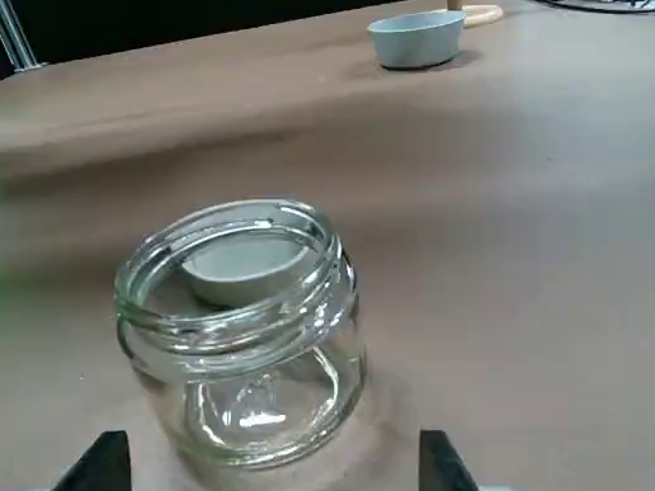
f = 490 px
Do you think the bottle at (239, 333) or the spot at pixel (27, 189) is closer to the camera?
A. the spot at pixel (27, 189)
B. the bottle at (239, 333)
B. the bottle at (239, 333)
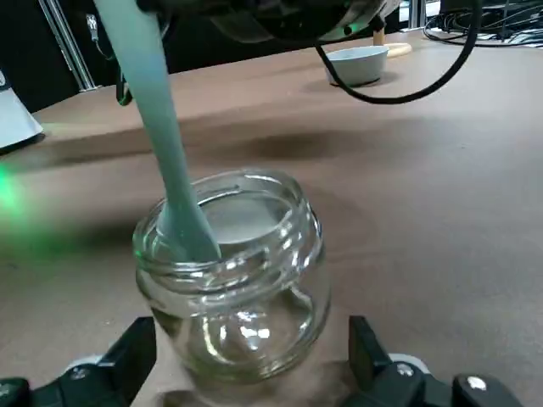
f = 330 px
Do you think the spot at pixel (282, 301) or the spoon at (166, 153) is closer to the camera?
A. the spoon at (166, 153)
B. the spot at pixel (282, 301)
A. the spoon at (166, 153)
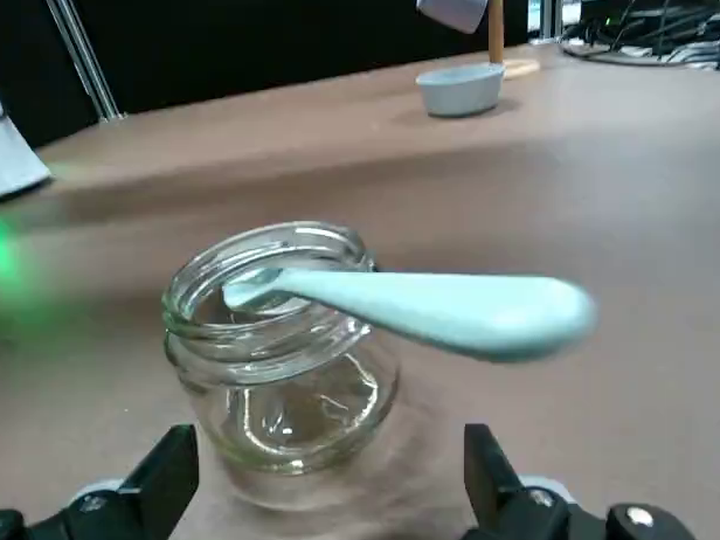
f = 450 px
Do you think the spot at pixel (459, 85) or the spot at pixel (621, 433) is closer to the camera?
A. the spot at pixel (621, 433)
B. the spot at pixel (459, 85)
A. the spot at pixel (621, 433)
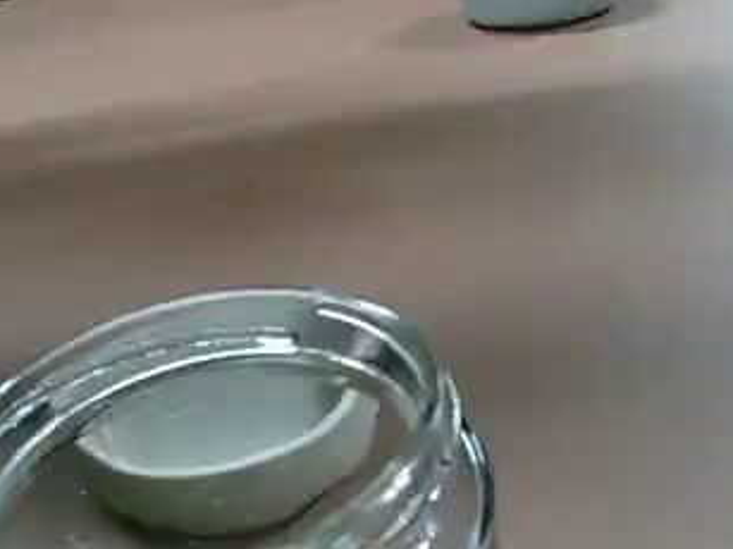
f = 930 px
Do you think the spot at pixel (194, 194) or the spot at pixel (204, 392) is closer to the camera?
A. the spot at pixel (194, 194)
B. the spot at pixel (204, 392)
B. the spot at pixel (204, 392)
